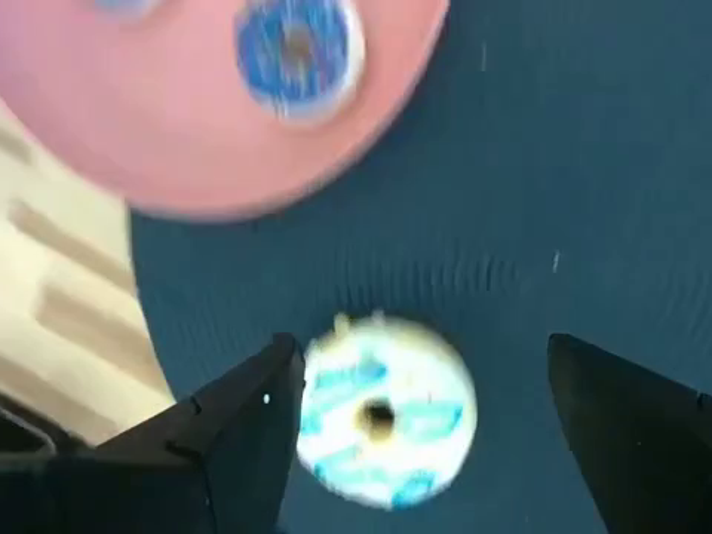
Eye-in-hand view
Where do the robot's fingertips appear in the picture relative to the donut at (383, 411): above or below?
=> above
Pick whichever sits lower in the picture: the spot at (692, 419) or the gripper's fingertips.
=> the spot at (692, 419)
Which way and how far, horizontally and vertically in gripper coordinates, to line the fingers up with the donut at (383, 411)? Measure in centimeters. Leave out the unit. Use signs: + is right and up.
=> -0.9, -7.5
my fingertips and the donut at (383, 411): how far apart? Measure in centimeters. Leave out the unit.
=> 10.9
